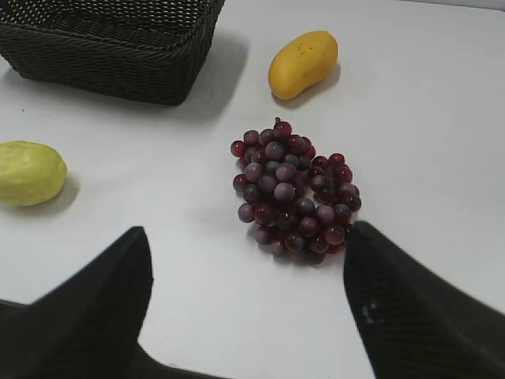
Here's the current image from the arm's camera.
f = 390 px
Q1. how far from the lemon seen at (30, 173) are the gripper tips right now
Give it in cm.
A1. Estimated at 34.7 cm.

